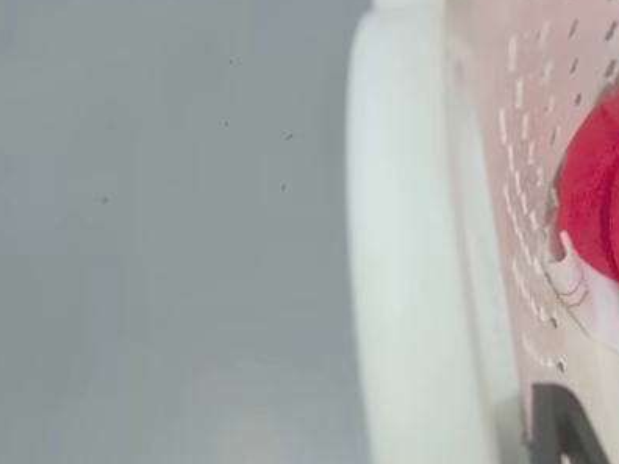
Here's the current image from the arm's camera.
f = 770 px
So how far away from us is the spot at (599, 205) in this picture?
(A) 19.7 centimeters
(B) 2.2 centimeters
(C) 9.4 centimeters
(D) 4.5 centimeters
A
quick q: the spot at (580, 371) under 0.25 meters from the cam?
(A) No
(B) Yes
B
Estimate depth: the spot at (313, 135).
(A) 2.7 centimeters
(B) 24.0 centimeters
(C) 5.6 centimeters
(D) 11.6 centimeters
B
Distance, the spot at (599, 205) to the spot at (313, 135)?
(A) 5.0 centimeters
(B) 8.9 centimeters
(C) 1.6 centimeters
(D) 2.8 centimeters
B
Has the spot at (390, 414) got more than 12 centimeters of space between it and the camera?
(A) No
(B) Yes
A
